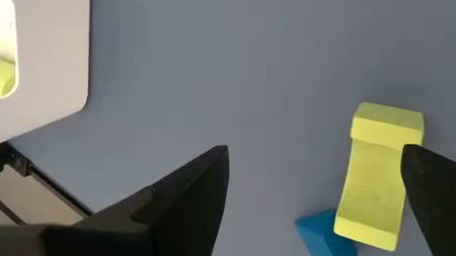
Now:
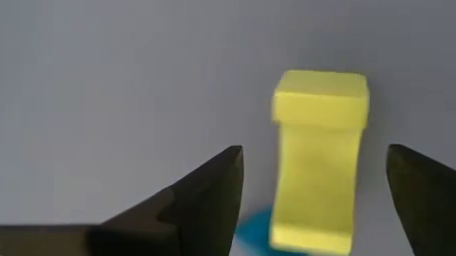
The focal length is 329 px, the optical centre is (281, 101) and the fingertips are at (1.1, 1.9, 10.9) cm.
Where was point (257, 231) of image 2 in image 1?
[324, 223]
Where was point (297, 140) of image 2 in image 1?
[363, 154]
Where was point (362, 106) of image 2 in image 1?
[416, 135]
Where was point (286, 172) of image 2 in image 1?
[351, 177]
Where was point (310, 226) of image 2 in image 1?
[364, 222]
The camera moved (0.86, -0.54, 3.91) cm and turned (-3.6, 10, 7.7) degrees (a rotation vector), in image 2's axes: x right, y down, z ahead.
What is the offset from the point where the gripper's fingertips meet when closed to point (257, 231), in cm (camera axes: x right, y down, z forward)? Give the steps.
Same point in image 1: (324, 223)
Lens distortion: small
With the camera's turn undone = (324, 223) rotated by (3.6, -10, -7.7) degrees = (280, 196)
Shift in y = 196 − 231 = -35 px
Pixels from centre = 196 − 101 = 95 px
Depth = (focal length × move down − pixels from centre × move ahead) ÷ shift = (329 × (-0.54) − 95 × 3.91) ÷ (-35) = (-177.66 − 371.45) ÷ (-35) = -549.11 ÷ (-35) = 15.7 cm
Right of the camera = (x − centre x) × depth ÷ focal length = (257 − 281) × 15.7 ÷ 329 = -1.1 cm
Down from the camera = (y − centre y) × depth ÷ focal length = (231 − 101) × 15.7 ÷ 329 = 6.2 cm
Offset = (right, down, depth) − fingertips = (-1.1, 6.2, 15.7) − (1.1, 1.9, 10.9) = (-2.2, 4.3, 4.8) cm
Between the fingers? no
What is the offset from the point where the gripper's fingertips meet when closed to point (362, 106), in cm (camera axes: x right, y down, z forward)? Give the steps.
Same point in image 1: (416, 135)
Lens distortion: small
With the camera's turn undone = (416, 135) rotated by (3.6, -10, -7.7) degrees = (354, 99)
Shift in x = 354 − 362 = -8 px, too small to triangulate
Depth ≈ 11.1 cm
Right of the camera = (x − centre x) × depth ÷ focal length = (362 − 281) × 11.1 ÷ 329 = 2.7 cm
Down from the camera = (y − centre y) × depth ÷ focal length = (106 − 101) × 11.1 ÷ 329 = 0.2 cm
Offset = (right, down, depth) − fingertips = (2.7, 0.2, 11.1) − (1.1, 1.9, 10.9) = (1.6, -1.7, 0.2) cm
Between the fingers? maybe
